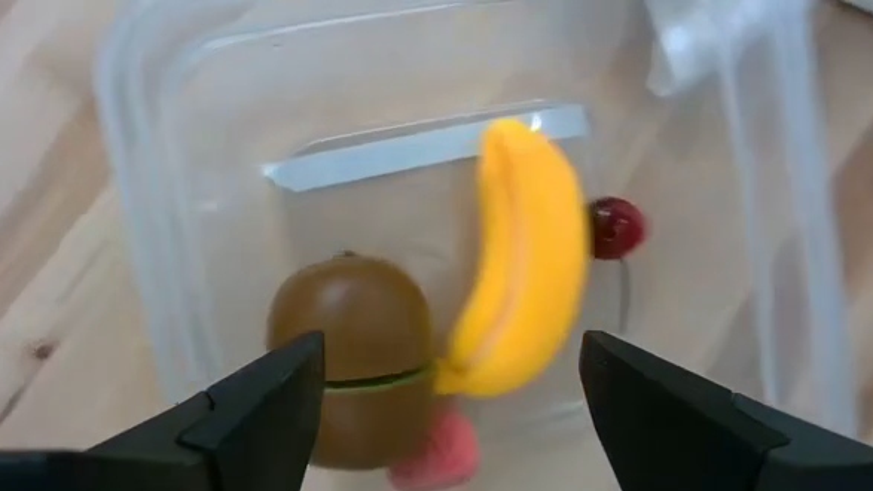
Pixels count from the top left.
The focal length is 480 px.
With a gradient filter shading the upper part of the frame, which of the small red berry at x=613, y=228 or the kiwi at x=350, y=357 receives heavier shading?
the small red berry
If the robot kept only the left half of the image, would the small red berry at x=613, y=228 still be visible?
no
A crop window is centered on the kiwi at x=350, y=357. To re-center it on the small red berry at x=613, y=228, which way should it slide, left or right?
right
